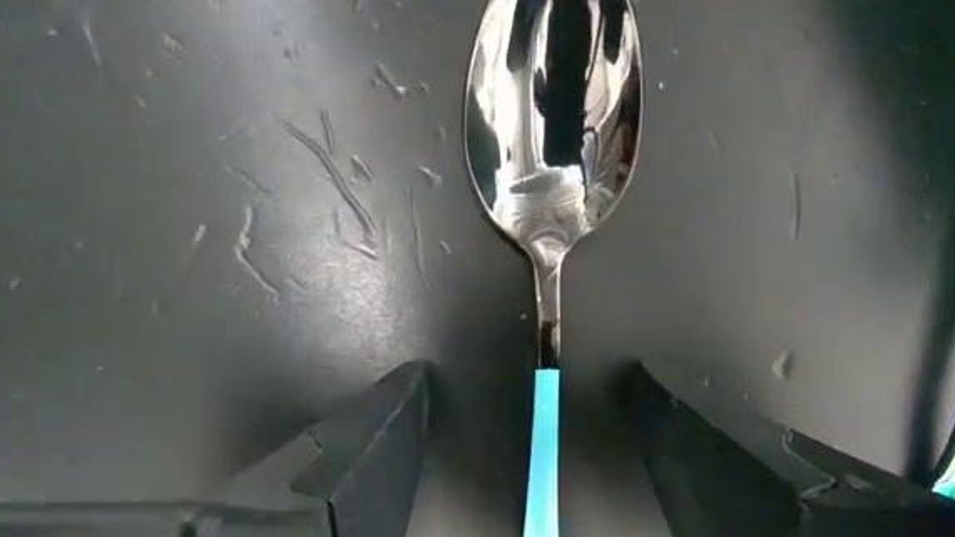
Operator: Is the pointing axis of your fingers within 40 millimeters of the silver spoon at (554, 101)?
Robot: No.
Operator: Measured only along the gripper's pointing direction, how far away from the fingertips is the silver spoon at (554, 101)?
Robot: 0.5 inches.
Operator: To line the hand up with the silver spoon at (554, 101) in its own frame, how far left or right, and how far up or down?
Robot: 0.1 inches to the right and 2.1 inches up.
